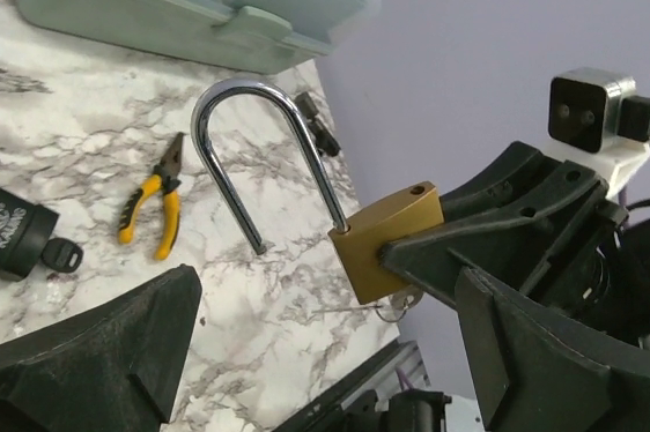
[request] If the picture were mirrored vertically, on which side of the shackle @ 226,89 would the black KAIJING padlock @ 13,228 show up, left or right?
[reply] left
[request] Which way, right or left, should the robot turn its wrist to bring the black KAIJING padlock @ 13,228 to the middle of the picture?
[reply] left
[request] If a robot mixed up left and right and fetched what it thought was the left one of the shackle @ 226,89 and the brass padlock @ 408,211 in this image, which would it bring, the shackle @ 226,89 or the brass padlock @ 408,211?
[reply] the brass padlock
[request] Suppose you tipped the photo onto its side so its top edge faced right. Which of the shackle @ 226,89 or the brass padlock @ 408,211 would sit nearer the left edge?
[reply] the brass padlock
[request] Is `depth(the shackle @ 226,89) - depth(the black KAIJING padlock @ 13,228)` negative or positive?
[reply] negative
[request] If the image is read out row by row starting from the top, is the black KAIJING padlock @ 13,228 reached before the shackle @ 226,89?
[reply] no
